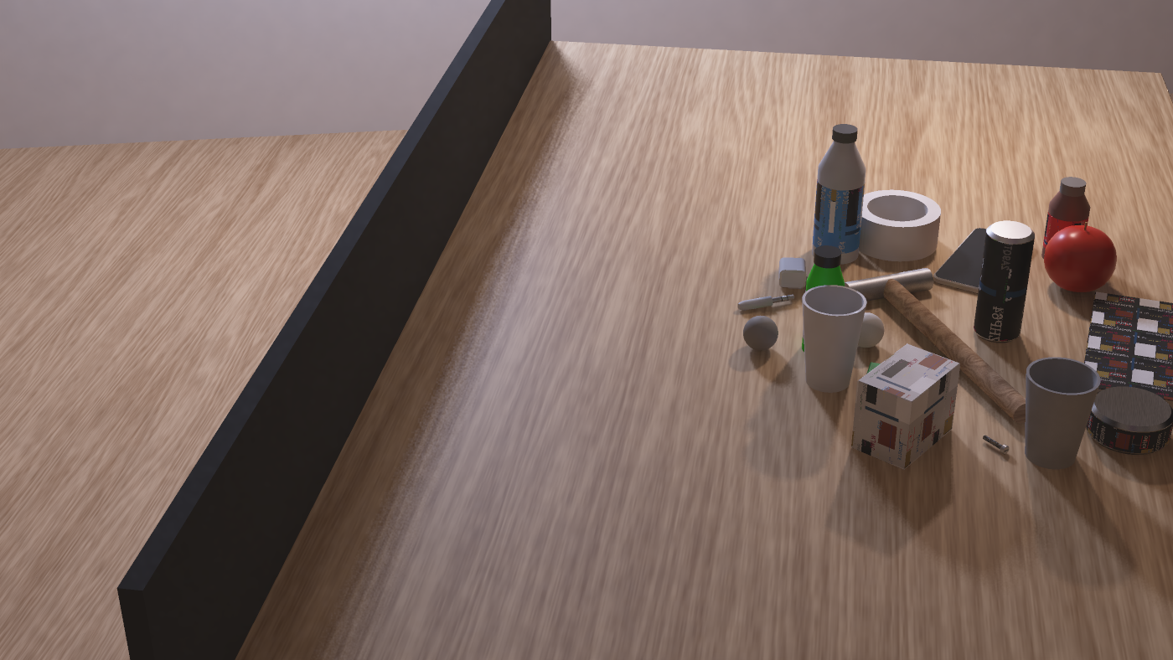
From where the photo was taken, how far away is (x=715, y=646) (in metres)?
1.446

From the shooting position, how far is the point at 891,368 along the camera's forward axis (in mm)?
1691

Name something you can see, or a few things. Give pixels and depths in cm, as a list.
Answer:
- ball [870,331]: 186.3 cm
- hammer [941,333]: 186.8 cm

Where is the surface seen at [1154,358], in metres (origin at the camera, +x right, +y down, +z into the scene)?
(0.629, 0.032, 1.829)

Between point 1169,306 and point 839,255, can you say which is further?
point 1169,306

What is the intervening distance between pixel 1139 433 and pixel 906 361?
0.245m

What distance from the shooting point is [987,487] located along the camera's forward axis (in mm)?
1651

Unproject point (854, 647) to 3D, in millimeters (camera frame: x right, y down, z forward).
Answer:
(234, 277, 1444)

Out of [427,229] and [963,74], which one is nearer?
[427,229]

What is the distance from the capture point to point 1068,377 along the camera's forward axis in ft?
5.524

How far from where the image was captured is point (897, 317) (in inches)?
76.68

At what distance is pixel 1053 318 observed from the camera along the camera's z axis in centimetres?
194.5

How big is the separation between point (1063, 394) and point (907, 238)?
474 mm

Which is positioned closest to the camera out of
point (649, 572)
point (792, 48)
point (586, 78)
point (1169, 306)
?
point (649, 572)

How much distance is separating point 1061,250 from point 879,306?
225mm

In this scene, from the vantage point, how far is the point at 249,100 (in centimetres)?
467.9

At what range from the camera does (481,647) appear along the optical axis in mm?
1445

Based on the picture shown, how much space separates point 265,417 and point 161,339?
2377 millimetres
